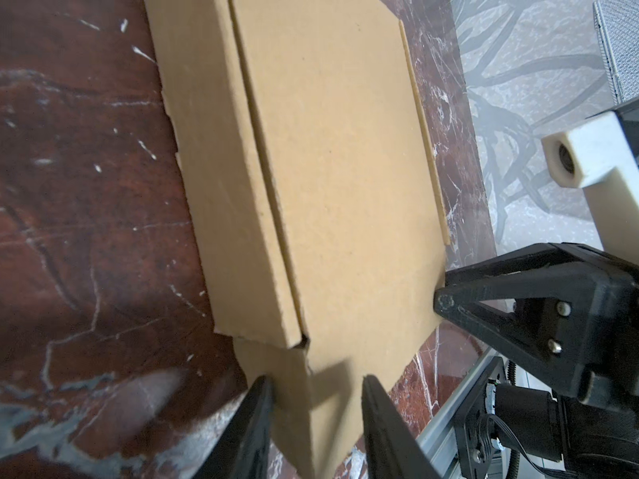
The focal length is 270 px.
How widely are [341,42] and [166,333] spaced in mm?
136

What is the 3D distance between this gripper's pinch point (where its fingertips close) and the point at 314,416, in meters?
0.012

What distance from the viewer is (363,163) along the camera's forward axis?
0.123 m

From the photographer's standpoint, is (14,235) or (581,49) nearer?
(14,235)

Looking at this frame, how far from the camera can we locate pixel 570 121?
20.54 inches

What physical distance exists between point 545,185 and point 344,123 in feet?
2.054

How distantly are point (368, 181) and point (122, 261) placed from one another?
4.01 inches

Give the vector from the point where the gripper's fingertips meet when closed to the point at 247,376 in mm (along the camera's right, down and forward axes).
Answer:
(-30, 4, 18)

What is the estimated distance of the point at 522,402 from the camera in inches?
11.76

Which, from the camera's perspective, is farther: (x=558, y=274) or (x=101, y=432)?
(x=558, y=274)

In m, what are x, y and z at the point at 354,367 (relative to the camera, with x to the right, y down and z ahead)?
(0.013, 0.045, 0.101)

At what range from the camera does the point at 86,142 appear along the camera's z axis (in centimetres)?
9.2

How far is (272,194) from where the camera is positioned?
0.265 feet

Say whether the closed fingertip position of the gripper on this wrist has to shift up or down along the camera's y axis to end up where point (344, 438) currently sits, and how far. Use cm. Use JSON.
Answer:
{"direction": "down", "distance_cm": 1.7}

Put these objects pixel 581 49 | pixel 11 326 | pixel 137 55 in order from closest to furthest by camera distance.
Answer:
pixel 11 326
pixel 137 55
pixel 581 49

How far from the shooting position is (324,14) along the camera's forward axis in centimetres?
11.4

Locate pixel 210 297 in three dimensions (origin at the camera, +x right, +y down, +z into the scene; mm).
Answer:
(-45, 22, 110)

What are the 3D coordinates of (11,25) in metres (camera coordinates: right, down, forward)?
(-0.096, -0.062, 0.082)

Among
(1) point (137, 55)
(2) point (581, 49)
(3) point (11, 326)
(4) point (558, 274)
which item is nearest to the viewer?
(3) point (11, 326)

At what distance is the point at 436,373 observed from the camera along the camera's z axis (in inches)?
10.25

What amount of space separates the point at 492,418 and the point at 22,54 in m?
0.426

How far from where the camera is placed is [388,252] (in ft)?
0.431

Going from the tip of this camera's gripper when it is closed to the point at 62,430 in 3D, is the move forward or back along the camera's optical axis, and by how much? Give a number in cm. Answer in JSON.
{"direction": "back", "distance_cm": 1.8}

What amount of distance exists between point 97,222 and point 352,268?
0.297ft

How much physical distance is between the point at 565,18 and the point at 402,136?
657 mm

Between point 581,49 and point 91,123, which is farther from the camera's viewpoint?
point 581,49

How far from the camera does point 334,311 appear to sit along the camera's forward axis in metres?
0.094
